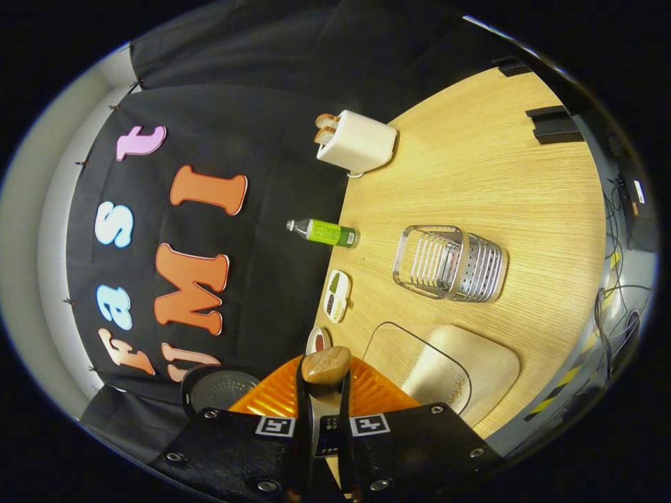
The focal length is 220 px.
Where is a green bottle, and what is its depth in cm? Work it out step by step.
Location: (325, 232)
Edges: (287, 224), (355, 240)
Apparent span = sqrt((355 - 287)^2 + (240 - 224)^2) = 70 px
Physical span ≈ 19.1 cm
Depth = focal length * physical span / apparent span = 220 * 19.1 / 70 = 60.0 cm
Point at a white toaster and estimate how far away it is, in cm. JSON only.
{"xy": [356, 142], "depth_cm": 43.7}
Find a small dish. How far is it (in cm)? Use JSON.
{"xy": [318, 340], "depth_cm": 73.7}
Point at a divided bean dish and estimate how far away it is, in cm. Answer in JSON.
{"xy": [337, 296], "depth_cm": 66.9}
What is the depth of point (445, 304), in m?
0.285
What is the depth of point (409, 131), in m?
0.410
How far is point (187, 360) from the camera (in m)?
0.790
